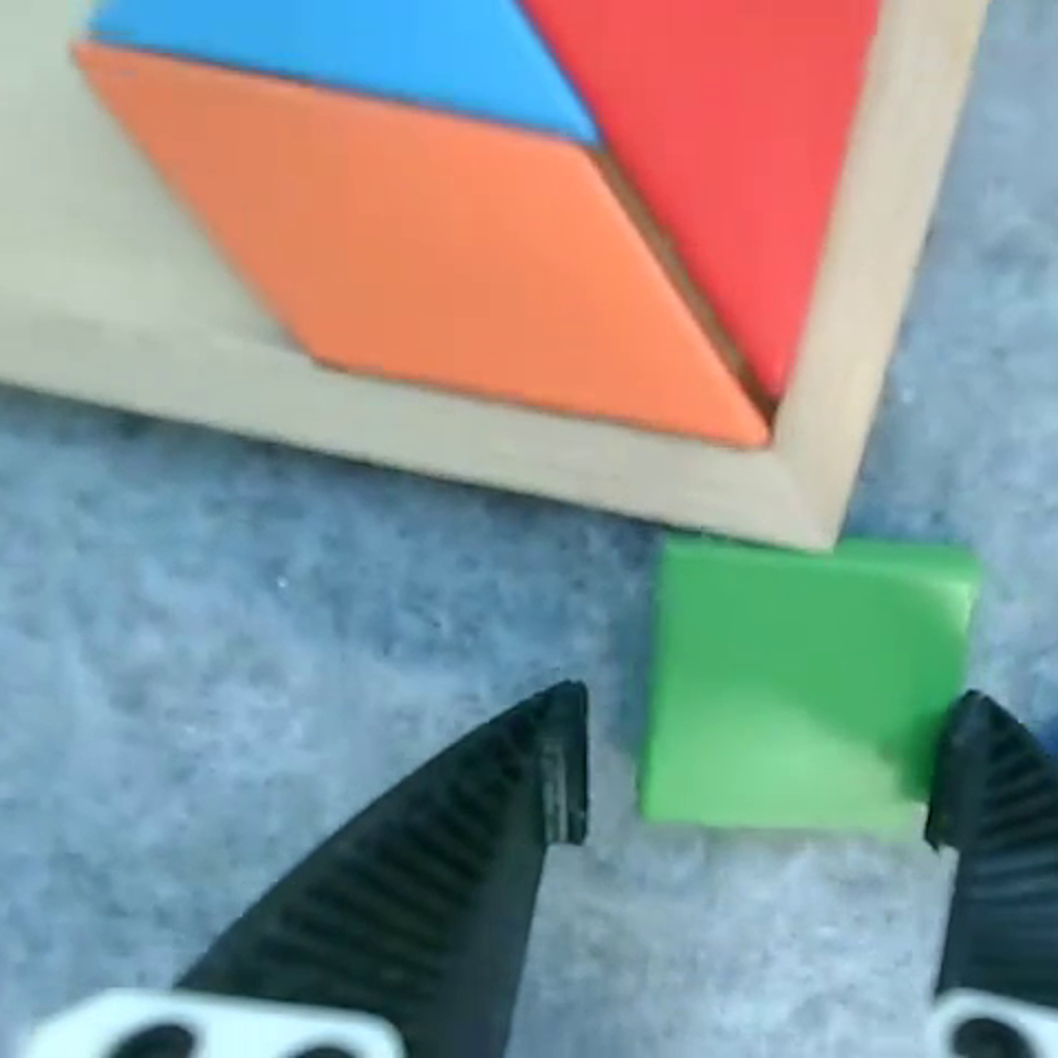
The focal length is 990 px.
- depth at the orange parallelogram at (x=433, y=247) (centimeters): 9.6
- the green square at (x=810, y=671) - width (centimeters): 3.4
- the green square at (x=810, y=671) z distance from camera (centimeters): 11.0
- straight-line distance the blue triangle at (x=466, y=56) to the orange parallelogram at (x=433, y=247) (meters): 0.017
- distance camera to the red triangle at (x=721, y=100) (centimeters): 9.1
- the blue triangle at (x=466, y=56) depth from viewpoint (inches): 3.5
